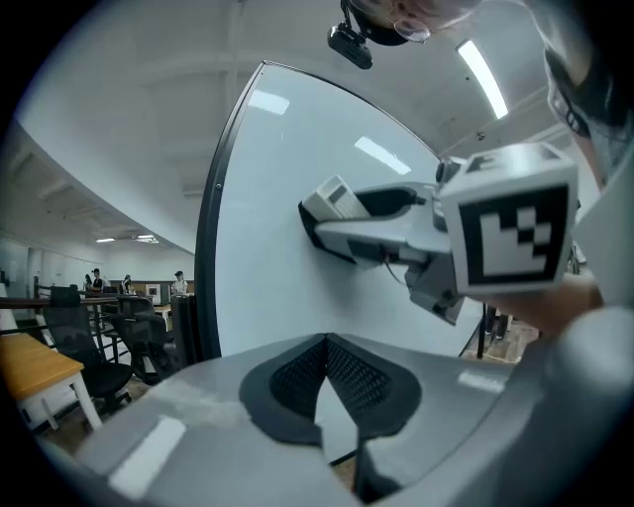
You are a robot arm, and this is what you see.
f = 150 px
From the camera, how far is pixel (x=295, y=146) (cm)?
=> Pixel (x=295, y=146) sits about 19.0 centimetres away.
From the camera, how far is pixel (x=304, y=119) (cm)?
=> Pixel (x=304, y=119) sits about 21.0 centimetres away.
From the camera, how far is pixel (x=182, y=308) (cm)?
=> Pixel (x=182, y=308) sits about 9.7 centimetres away.
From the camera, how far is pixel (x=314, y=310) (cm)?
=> Pixel (x=314, y=310) sits about 16.0 centimetres away.
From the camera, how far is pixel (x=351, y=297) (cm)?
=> Pixel (x=351, y=297) sits about 18.2 centimetres away.
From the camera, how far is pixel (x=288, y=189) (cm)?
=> Pixel (x=288, y=189) sits about 17.3 centimetres away.
